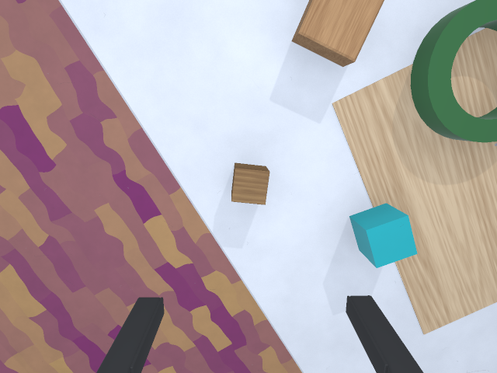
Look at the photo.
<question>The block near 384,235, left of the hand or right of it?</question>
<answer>Right</answer>
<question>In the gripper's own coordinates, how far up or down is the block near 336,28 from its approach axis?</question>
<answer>15.0 cm up</answer>
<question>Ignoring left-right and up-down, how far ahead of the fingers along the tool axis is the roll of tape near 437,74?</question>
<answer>About 12.6 cm</answer>
